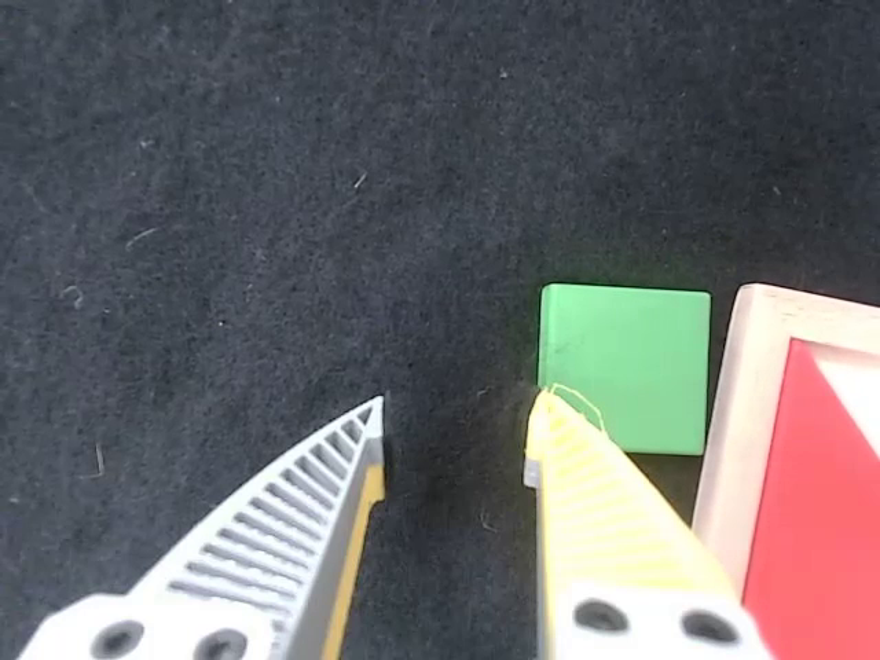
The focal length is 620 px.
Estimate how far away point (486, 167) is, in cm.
13.9
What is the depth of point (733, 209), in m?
0.140
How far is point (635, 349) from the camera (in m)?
0.132
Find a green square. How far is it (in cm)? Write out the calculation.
Position in the image: (626, 365)
Endpoints: (538, 366), (709, 372)
Span in pixels = sqrt((709 - 538)**2 + (372 - 366)**2) = 171 px
Physical span ~ 3.5 cm
Distance from the camera = focal length * physical span / span in pixels = 620 * 3.5 / 171 = 12.7 cm
